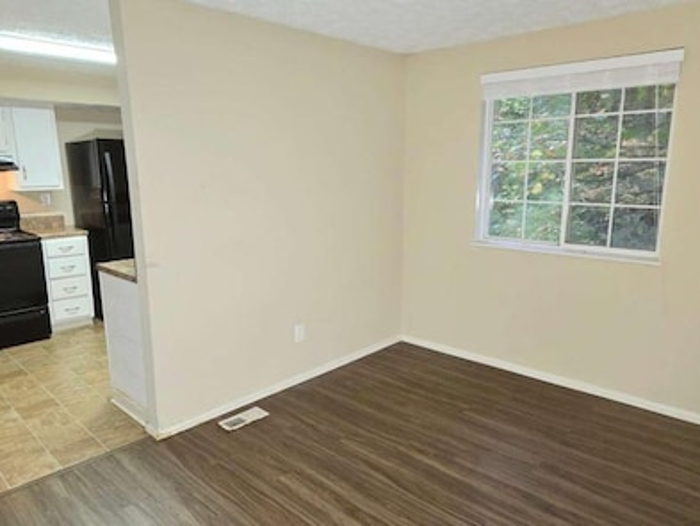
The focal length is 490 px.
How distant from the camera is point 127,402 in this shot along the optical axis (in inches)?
116

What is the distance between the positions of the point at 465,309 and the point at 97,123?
4.15m

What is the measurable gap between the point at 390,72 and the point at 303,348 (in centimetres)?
213

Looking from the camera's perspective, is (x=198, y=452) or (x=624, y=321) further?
(x=624, y=321)

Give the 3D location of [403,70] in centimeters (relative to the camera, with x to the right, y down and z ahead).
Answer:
(41, -147, 373)

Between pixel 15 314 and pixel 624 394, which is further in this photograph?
pixel 15 314

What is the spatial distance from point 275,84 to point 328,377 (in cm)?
199

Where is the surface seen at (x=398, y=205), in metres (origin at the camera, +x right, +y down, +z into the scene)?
(0.39, -0.46, 3.94)

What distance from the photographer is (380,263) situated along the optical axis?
12.8 ft

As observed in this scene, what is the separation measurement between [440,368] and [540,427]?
933 mm

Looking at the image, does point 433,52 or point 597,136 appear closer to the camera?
point 597,136

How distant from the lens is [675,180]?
2714 mm

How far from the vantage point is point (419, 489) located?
7.38 ft

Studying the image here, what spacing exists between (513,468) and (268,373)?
5.21 feet

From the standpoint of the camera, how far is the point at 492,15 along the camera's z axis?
270cm

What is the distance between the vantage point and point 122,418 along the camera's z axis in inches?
113

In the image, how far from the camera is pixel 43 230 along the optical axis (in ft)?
15.2

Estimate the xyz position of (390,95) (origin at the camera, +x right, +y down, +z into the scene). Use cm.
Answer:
(31, -126, 368)

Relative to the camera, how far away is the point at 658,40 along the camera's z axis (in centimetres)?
265

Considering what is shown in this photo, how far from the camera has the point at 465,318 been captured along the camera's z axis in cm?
374

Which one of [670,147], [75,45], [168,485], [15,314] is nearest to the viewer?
[168,485]

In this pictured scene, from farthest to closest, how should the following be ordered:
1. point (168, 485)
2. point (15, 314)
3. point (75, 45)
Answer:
1. point (15, 314)
2. point (75, 45)
3. point (168, 485)

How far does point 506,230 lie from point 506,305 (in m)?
0.54
